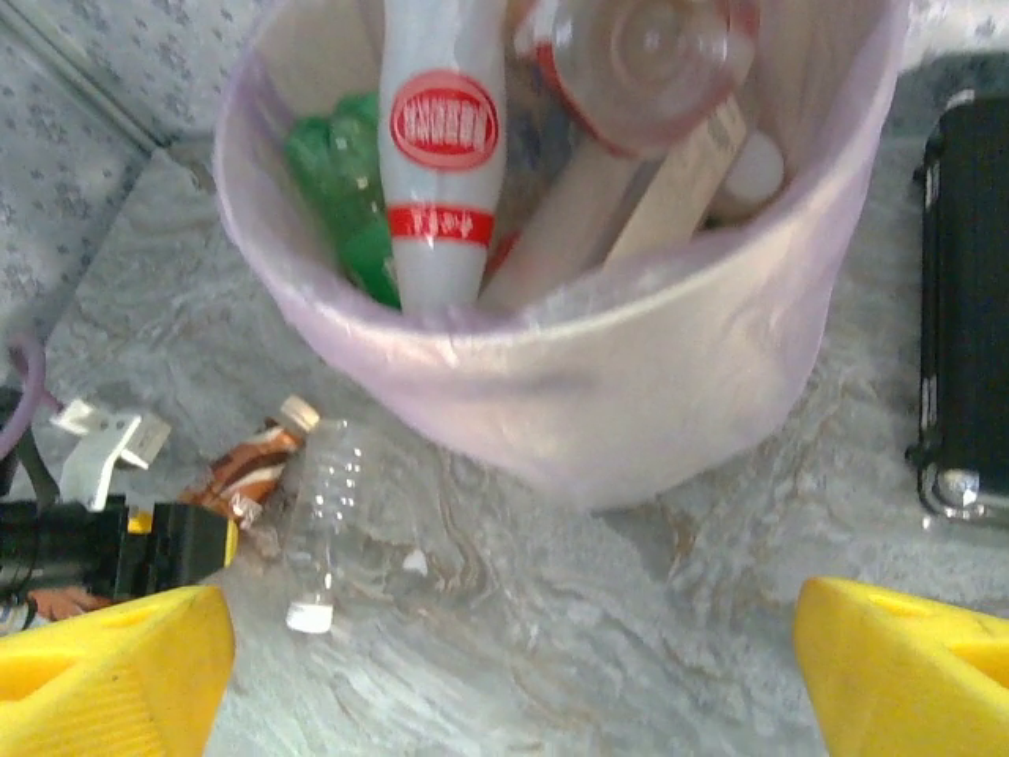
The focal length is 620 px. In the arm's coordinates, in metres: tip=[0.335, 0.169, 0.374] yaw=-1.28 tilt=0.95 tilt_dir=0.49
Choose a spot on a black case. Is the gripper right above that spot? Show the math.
Black case: at (962, 302)
Spot straight below the gripper: (665, 676)
Offset right in the image: about 0.213 m
Offset up in the image: about 0.201 m
Image right, in the arm's axes = (cos(yaw), sin(yaw)) = (cos(-1.28), sin(-1.28)) = (0.287, -0.958)
Image up, in the arm's axes = (-sin(yaw), cos(yaw)) = (0.958, 0.287)
Move = offset right * image right + offset up * image up = 0.213 * (0.287, -0.958) + 0.201 * (0.958, 0.287) = (0.254, -0.146) m
Goal = tip + move = (0.335, 0.169) + (0.254, -0.146) = (0.589, 0.023) m
Distance to move = sqrt(0.254^2 + (-0.146)^2) = 0.293 m
Lined up (within 0.02 m)? 0.293 >= 0.02, so no
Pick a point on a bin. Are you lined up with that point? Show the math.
Bin: at (662, 396)
Spot straight below the gripper: (665, 676)
Offset right in the image: about 0.026 m
Offset up in the image: about 0.080 m
Image right, in the arm's axes = (cos(yaw), sin(yaw)) = (cos(-1.28), sin(-1.28)) = (0.287, -0.958)
Image up, in the arm's axes = (-sin(yaw), cos(yaw)) = (0.958, 0.287)
Move = offset right * image right + offset up * image up = 0.026 * (0.287, -0.958) + 0.080 * (0.958, 0.287) = (0.084, -0.002) m
Goal = tip + move = (0.335, 0.169) + (0.084, -0.002) = (0.419, 0.167) m
Distance to move = sqrt(0.084^2 + (-0.002)^2) = 0.084 m
Lined up (within 0.02 m)? 0.084 >= 0.02, so no
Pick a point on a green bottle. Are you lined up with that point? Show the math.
Green bottle: at (355, 196)
Spot straight below the gripper: (665, 676)
Offset right in the image: about -0.099 m
Offset up in the image: about 0.199 m
Image right, in the arm's axes = (cos(yaw), sin(yaw)) = (cos(-1.28), sin(-1.28)) = (0.287, -0.958)
Image up, in the arm's axes = (-sin(yaw), cos(yaw)) = (0.958, 0.287)
Move = offset right * image right + offset up * image up = -0.099 * (0.287, -0.958) + 0.199 * (0.958, 0.287) = (0.162, 0.152) m
Goal = tip + move = (0.335, 0.169) + (0.162, 0.152) = (0.497, 0.321) m
Distance to move = sqrt(0.162^2 + 0.152^2) = 0.222 m
Lined up (within 0.02 m)? 0.222 >= 0.02, so no
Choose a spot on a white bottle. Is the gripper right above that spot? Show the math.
White bottle: at (443, 158)
Spot straight below the gripper: (665, 676)
Offset right in the image: about -0.043 m
Offset up in the image: about 0.178 m
Image right, in the arm's axes = (cos(yaw), sin(yaw)) = (cos(-1.28), sin(-1.28)) = (0.287, -0.958)
Image up, in the arm's axes = (-sin(yaw), cos(yaw)) = (0.958, 0.287)
Move = offset right * image right + offset up * image up = -0.043 * (0.287, -0.958) + 0.178 * (0.958, 0.287) = (0.158, 0.092) m
Goal = tip + move = (0.335, 0.169) + (0.158, 0.092) = (0.493, 0.261) m
Distance to move = sqrt(0.158^2 + 0.092^2) = 0.183 m
Lined up (within 0.02 m)? 0.183 >= 0.02, so no
